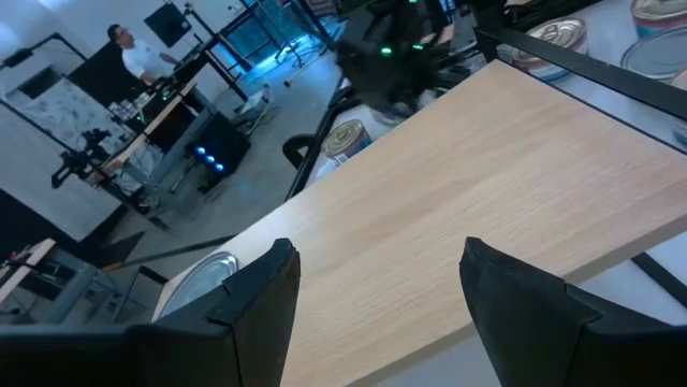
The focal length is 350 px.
To center the gripper on the board at (462,183), go left or right?
right
What depth would a depth sensor at the camera report for the board at (462,183), in inches?
approx. 8.6 inches
